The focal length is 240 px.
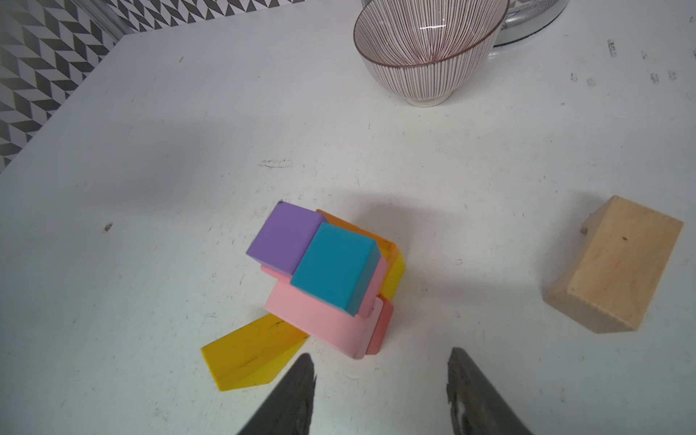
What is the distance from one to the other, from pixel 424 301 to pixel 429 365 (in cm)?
3.5

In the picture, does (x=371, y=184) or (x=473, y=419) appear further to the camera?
(x=371, y=184)

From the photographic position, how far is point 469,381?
73mm

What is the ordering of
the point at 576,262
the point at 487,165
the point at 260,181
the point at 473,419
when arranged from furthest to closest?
the point at 260,181, the point at 487,165, the point at 576,262, the point at 473,419

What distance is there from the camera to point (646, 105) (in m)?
0.177

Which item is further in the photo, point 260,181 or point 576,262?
point 260,181

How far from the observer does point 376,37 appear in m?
0.215

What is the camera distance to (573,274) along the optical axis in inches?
4.77

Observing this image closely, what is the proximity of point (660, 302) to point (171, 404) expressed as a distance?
12.23 inches

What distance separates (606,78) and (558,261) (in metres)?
0.158

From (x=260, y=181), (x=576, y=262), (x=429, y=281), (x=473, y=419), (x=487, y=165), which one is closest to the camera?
(x=473, y=419)

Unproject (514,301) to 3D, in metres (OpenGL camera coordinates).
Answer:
(0.084, -0.040, -0.146)

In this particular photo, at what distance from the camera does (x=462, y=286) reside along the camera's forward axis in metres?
0.156

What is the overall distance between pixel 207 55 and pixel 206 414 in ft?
1.479

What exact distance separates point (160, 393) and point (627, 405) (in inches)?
11.27

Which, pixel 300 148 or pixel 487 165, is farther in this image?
pixel 300 148

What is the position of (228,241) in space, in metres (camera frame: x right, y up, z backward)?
(-0.131, -0.010, -0.216)

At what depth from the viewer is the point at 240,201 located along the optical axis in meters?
0.232

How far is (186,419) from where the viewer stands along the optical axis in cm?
16.3

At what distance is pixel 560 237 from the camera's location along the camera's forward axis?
15.4 cm

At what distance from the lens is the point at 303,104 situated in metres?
0.270

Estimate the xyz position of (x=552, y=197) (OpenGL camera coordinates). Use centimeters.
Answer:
(12.1, 2.2, -16.6)

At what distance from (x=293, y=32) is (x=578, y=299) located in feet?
1.403
